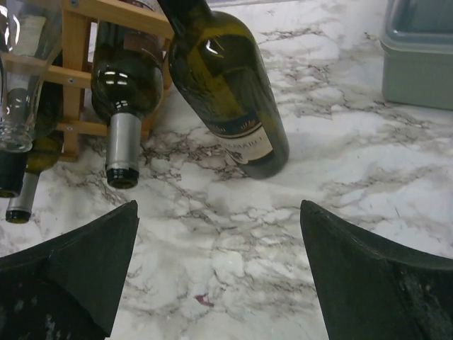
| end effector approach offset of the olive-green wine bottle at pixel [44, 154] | 214 mm |
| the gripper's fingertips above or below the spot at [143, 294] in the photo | above |
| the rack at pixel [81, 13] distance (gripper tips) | 235 mm |
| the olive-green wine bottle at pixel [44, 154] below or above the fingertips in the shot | above |
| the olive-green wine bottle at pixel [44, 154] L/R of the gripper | left |
